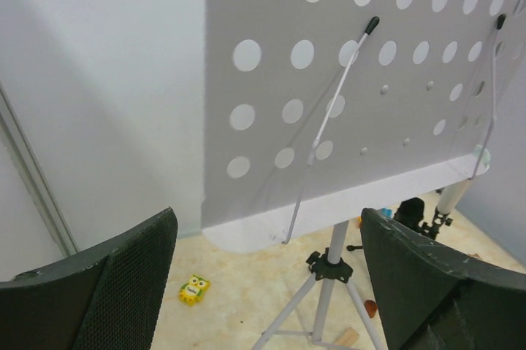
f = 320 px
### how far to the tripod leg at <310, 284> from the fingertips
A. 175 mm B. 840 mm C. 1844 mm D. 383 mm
D

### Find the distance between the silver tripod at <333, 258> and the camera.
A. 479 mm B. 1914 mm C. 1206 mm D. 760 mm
A

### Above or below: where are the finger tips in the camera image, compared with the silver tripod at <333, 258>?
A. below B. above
B

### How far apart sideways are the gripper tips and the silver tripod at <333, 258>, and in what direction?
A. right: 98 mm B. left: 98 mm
A

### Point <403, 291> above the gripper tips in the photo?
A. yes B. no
B

